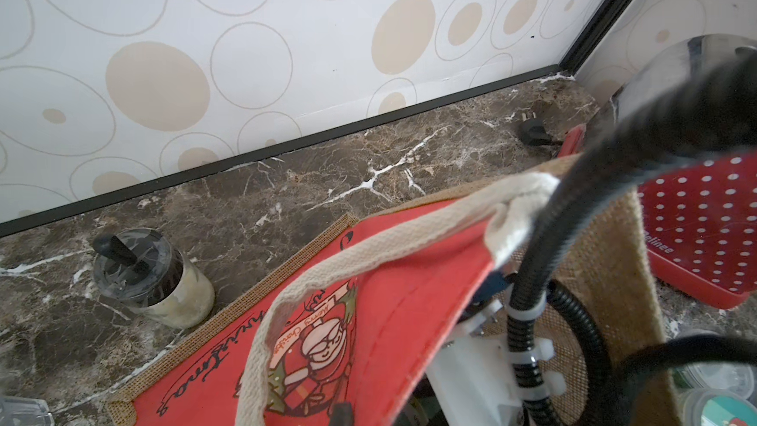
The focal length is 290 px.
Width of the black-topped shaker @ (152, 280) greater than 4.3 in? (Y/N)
N.

